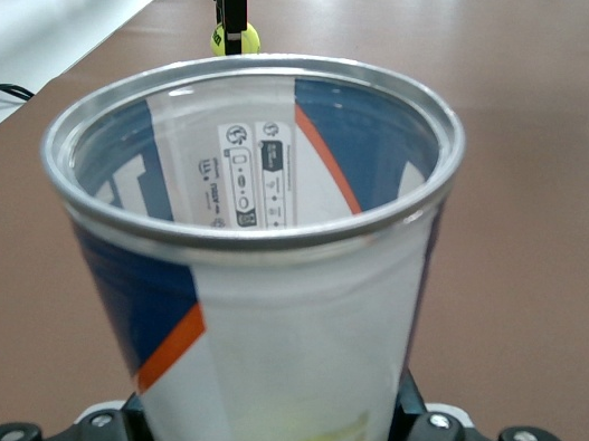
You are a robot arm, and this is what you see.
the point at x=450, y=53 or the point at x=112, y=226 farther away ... The point at x=450, y=53
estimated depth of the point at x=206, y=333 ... 83 millimetres
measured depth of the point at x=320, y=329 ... 85 millimetres
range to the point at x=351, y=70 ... 130 millimetres
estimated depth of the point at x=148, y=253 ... 77 millimetres
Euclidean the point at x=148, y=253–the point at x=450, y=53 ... 705 millimetres
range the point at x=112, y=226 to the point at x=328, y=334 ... 45 millimetres
